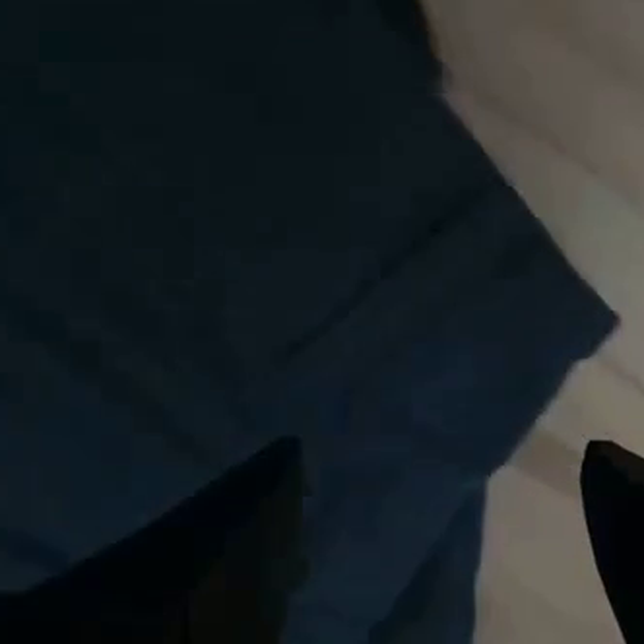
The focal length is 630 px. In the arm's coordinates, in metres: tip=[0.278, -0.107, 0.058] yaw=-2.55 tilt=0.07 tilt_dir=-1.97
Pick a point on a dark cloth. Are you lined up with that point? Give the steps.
Dark cloth: at (158, 243)
Spot straight below the gripper: (407, 341)
Error right in the image ≈ -0.064 m
Error up in the image ≈ 0.027 m
Image right, in the arm's axes = (cos(yaw), sin(yaw)) = (cos(-2.55), sin(-2.55)) = (-0.830, -0.558)
Image up, in the arm's axes = (-sin(yaw), cos(yaw)) = (0.558, -0.830)
Move = error right × image right + error up × image up = -0.064 × (-0.830, -0.558) + 0.027 × (0.558, -0.830) = (0.068, 0.013) m
Goal = tip + move = (0.278, -0.107) + (0.068, 0.013) = (0.346, -0.094) m
Distance to move = √(0.068² + 0.013²) = 0.069 m
Lined up (within 0.02 m)? 0.069 ≥ 0.02, so no
